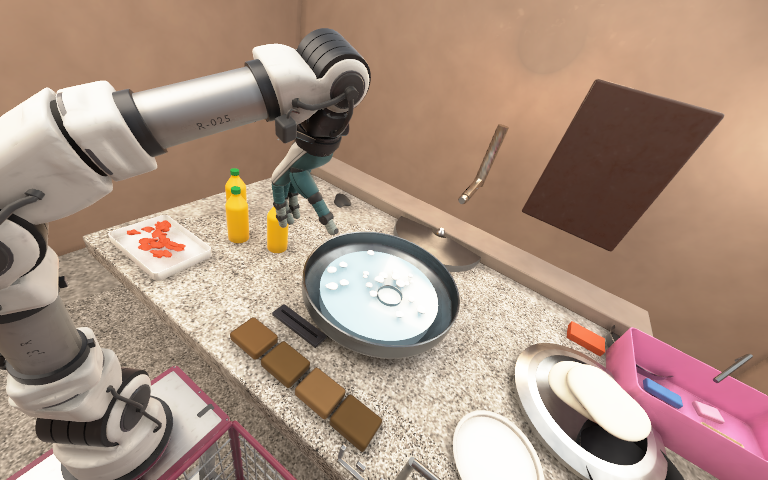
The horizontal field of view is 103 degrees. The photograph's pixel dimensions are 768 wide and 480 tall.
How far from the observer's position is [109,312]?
5.818 ft

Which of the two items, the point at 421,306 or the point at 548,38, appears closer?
the point at 421,306

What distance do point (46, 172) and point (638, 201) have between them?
1951mm

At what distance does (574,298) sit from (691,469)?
134.9cm

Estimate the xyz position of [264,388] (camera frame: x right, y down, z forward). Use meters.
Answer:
(-0.369, 0.459, 0.954)

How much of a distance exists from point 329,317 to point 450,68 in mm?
1934

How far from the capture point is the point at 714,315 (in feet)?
6.424

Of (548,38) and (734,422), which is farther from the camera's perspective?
(548,38)

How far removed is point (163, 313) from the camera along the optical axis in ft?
3.601

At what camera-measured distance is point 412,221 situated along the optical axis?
1.867 m

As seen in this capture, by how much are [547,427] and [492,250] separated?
0.925 m

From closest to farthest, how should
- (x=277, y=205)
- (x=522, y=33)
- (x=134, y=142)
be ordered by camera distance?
(x=134, y=142) < (x=277, y=205) < (x=522, y=33)

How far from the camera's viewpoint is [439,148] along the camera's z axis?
2466 millimetres

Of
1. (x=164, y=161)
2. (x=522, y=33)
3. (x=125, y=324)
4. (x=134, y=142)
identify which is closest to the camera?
(x=134, y=142)

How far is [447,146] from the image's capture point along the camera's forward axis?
2425 millimetres

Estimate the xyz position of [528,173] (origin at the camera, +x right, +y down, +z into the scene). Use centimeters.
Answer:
(102.9, -47.3, 219.6)

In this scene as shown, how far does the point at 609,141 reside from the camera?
1454 mm

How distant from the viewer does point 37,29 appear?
1490mm

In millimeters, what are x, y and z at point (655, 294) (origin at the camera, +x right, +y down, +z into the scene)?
(1834, 368, 2083)

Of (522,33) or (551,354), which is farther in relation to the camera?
(522,33)

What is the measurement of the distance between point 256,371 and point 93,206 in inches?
76.18

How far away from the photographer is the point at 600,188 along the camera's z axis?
1547 millimetres

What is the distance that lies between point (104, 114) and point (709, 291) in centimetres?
284.1
